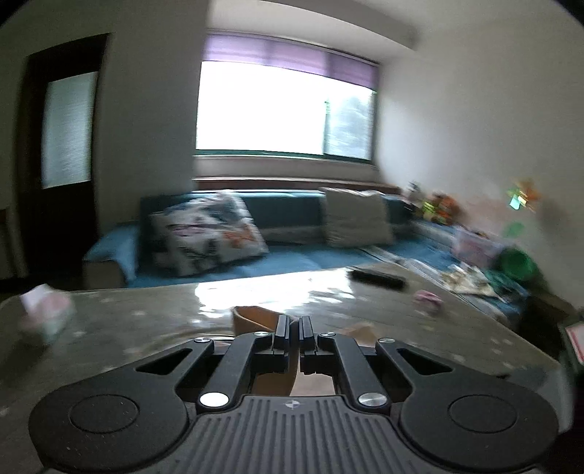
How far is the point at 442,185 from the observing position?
7.140ft

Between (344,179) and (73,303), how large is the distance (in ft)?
9.434

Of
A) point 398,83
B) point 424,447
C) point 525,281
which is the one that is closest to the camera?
point 424,447

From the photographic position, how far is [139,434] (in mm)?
42

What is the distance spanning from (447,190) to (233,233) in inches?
74.67

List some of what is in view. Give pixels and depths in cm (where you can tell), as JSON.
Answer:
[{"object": "bright window", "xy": [277, 109]}, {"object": "blue sofa", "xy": [285, 263], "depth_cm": 167.7}]

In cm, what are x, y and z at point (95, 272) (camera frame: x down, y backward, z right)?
(7.3, -103.6, -94.3)

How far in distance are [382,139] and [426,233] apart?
4.460 ft

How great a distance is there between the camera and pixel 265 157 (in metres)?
2.555

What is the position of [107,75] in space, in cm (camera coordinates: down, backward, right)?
(-132.1, -128.3, -135.7)

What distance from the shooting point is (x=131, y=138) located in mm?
1557

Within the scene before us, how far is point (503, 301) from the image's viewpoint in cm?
122.0

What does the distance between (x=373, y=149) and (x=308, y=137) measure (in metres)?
0.855

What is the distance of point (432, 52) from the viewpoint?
183.5 centimetres

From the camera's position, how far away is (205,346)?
9.2 cm

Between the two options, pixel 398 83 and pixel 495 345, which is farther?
pixel 398 83

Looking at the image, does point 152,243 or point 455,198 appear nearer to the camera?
point 152,243

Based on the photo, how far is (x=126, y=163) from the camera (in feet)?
5.255
